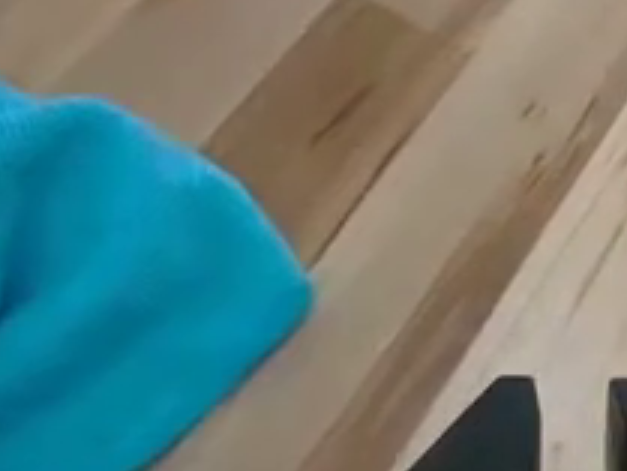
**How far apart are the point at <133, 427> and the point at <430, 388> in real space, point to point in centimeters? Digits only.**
6.8

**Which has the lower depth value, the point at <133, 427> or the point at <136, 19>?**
point at <133, 427>

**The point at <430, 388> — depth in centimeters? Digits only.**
23.3

